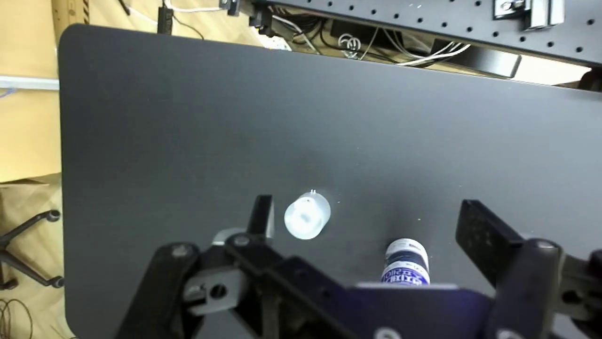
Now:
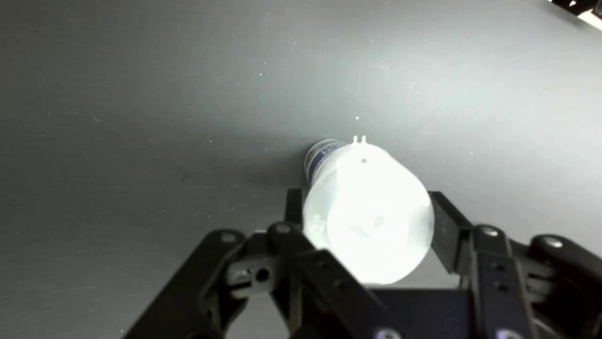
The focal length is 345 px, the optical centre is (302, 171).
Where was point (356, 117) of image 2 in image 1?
[418, 216]
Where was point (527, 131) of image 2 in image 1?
[587, 202]
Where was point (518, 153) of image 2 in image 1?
[582, 222]
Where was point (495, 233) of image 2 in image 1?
on the gripper
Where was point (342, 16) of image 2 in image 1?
[387, 146]
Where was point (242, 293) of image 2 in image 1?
on the gripper
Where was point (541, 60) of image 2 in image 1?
[584, 139]
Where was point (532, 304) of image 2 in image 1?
on the gripper
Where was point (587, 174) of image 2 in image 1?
out of view
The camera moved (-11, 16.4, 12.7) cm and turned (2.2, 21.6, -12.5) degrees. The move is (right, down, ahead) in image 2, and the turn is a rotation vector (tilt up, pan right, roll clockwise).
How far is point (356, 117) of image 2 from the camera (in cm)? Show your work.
Same point in image 1: (418, 216)
Lens distortion: small
With the camera's turn undone = (418, 216) rotated by (-2.2, -21.6, 12.5) degrees = (272, 236)
Shift in y = 236 - 117 = 119 px
Pixels from centre = 236 - 171 = 65 px
Depth = (focal length · move down - pixels from centre · move ahead) / shift = (345 · 16.4 - 65 · 12.7) / 119 = (5658 - 825.5) / 119 = 4832.5 / 119 = 40.6 cm
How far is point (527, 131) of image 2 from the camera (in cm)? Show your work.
Same point in image 1: (587, 202)
Lens distortion: small
With the camera's turn undone = (587, 202) rotated by (-2.2, -21.6, 12.5) degrees = (404, 246)
Shift in x = 404 - 527 = -123 px
Pixels from centre = 404 - 302 = 102 px
Depth = (focal length · move right - pixels from centre · move ahead) / shift = (345 · (-11) - 102 · 12.7) / (-123) = (-3795 - 1295.4) / (-123) = -5090.4 / (-123) = 41.4 cm
